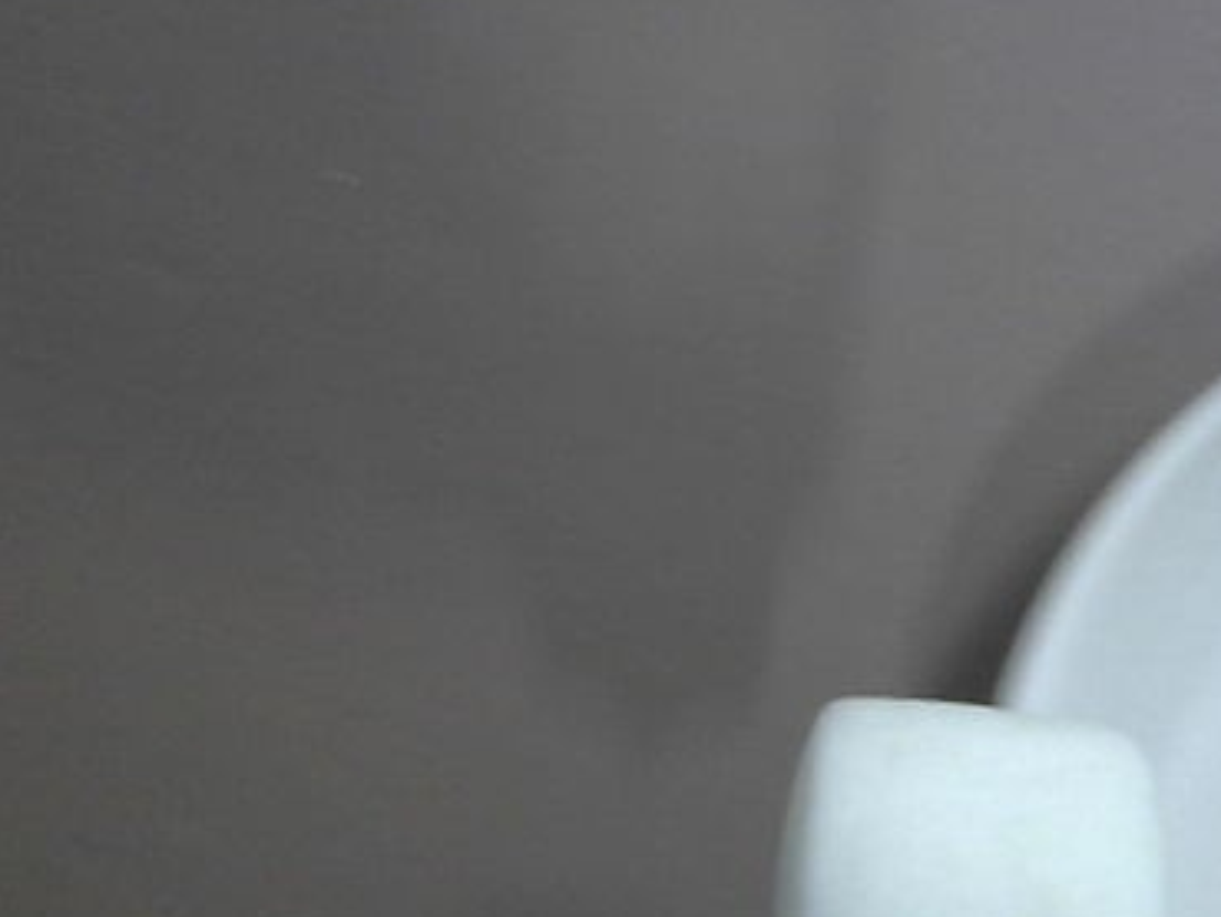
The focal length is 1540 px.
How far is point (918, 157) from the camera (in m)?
0.27
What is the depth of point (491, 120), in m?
0.27
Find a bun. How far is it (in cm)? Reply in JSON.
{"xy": [977, 892], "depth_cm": 13.7}
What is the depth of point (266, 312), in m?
0.27
